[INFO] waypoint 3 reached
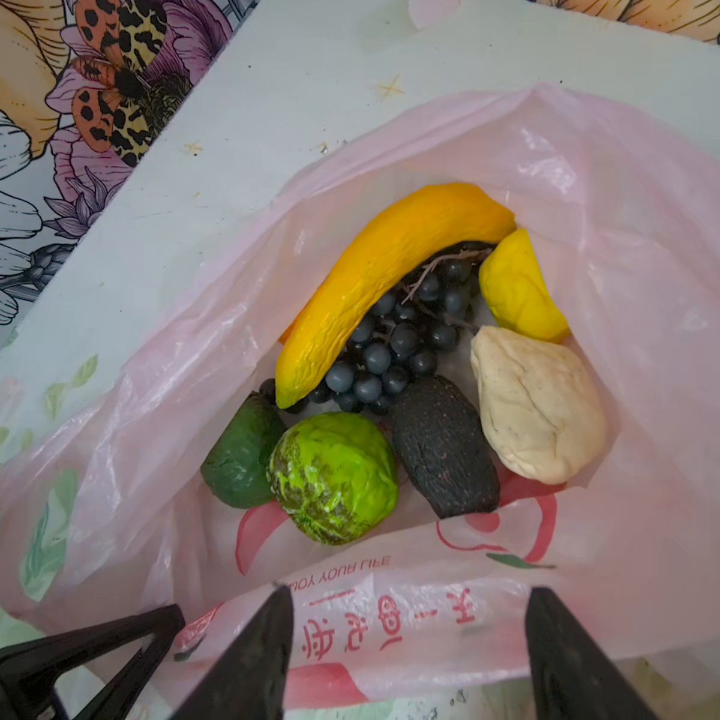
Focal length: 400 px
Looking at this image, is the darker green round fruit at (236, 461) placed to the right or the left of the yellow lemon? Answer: Left
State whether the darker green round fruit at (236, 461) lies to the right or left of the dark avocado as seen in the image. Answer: Left
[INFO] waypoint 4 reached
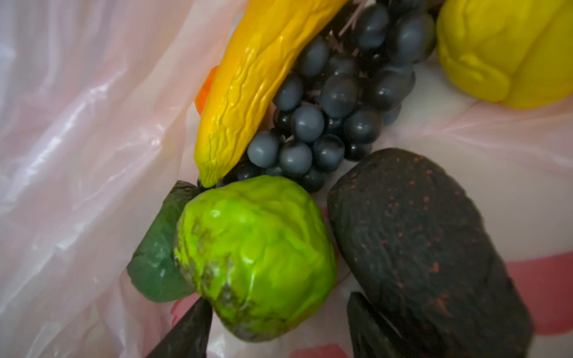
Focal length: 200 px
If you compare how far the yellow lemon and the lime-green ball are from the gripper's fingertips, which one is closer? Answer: The lime-green ball
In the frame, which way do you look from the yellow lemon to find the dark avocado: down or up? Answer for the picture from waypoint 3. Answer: Down
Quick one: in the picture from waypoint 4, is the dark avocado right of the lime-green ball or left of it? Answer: Right
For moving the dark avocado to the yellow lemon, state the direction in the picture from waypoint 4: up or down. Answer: Up
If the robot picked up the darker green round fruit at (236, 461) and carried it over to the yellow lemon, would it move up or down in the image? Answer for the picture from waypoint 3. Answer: Up
